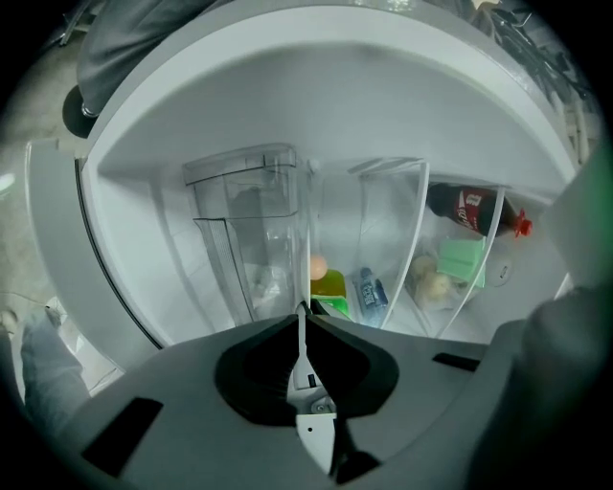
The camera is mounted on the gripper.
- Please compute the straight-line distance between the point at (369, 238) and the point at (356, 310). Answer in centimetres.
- Roughly 24.8 centimeters
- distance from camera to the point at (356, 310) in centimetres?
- Roughly 42.0 centimeters
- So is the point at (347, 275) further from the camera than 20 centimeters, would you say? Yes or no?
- Yes
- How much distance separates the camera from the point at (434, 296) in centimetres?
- Roughly 34.5 centimeters
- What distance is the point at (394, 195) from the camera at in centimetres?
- Roughly 41.5 centimeters
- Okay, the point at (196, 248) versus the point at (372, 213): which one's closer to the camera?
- The point at (196, 248)
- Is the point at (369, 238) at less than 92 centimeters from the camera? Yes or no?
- Yes
